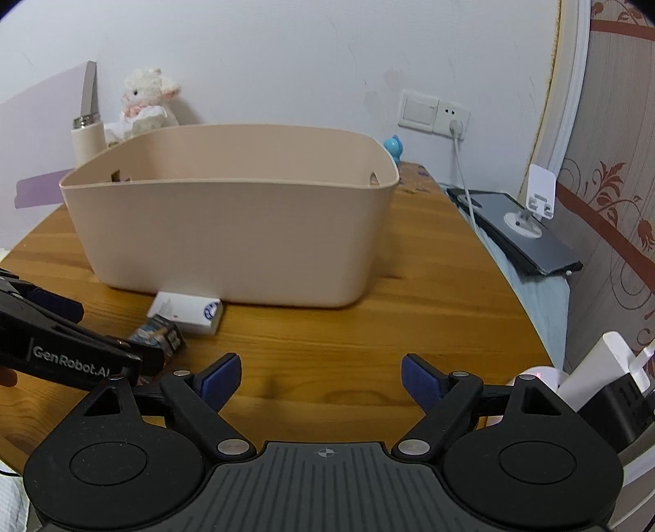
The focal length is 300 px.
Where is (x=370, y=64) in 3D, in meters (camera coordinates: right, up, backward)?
(0.093, 0.491, -0.537)

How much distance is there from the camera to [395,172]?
21.6cm

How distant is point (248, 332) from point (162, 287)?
3.40 inches

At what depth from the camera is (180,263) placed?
0.217m

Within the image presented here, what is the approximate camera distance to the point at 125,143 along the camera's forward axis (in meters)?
0.273

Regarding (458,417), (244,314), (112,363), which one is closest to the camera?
(458,417)

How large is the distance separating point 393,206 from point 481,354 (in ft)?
0.928

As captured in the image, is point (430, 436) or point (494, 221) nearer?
point (430, 436)

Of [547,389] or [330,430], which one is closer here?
[547,389]

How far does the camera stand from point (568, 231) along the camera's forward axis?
0.595 metres

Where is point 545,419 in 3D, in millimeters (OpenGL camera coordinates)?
(55, -34, -58)

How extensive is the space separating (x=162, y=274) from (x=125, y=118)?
0.523m

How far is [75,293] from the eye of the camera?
242 millimetres

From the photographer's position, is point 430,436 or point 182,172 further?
point 182,172

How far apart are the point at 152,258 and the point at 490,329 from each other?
0.311 meters

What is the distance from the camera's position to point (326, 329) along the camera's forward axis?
25.0cm

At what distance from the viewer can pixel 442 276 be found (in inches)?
12.84

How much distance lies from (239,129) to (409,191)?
0.315 m

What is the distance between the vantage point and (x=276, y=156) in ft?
1.153

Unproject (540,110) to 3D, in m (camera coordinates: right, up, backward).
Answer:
(0.562, 0.468, -0.561)

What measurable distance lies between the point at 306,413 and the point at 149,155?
1.178 ft

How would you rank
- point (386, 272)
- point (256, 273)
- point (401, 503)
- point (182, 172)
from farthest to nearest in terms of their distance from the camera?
1. point (182, 172)
2. point (386, 272)
3. point (256, 273)
4. point (401, 503)

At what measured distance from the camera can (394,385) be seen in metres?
0.214
